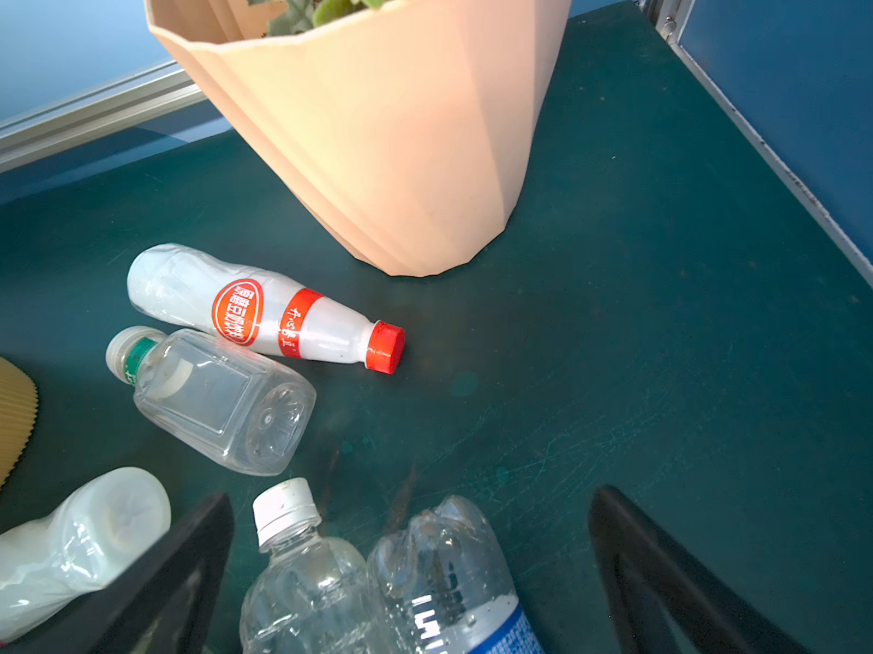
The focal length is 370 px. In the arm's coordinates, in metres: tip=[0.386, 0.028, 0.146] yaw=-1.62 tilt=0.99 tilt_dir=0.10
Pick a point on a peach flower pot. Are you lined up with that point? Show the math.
Peach flower pot: at (384, 107)
Where the gripper would land if lowered straight down: (439, 513)
Gap right in the picture ≈ 0.001 m
Gap up in the picture ≈ 0.124 m
Picture right, in the arm's axes = (cos(yaw), sin(yaw)) = (cos(-1.62), sin(-1.62)) = (-0.049, -0.999)
Picture up, in the arm's axes = (-sin(yaw), cos(yaw)) = (0.999, -0.049)
Move = gap right × picture right + gap up × picture up = 0.001 × (-0.049, -0.999) + 0.124 × (0.999, -0.049) = (0.124, -0.007) m
Target = tip + move = (0.386, 0.028) + (0.124, -0.007) = (0.510, 0.021) m
Length of the move = √(0.124² + (-0.007)²) = 0.124 m
Lined up (within 0.02 m)? 0.124 ≥ 0.02, so no
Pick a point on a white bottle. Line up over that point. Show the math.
White bottle: at (246, 303)
Where the gripper would land if lowered straight down: (439, 513)
Gap right in the picture ≈ -0.120 m
Gap up in the picture ≈ 0.115 m
Picture right, in the arm's axes = (cos(yaw), sin(yaw)) = (cos(-1.62), sin(-1.62)) = (-0.049, -0.999)
Picture up, in the arm's axes = (-sin(yaw), cos(yaw)) = (0.999, -0.049)
Move = gap right × picture right + gap up × picture up = -0.120 × (-0.049, -0.999) + 0.115 × (0.999, -0.049) = (0.121, 0.114) m
Target = tip + move = (0.386, 0.028) + (0.121, 0.114) = (0.507, 0.142) m
Length of the move = √(0.121² + 0.114²) = 0.166 m
Lined up before moving (within 0.02 m)? 0.166 ≥ 0.02, so no
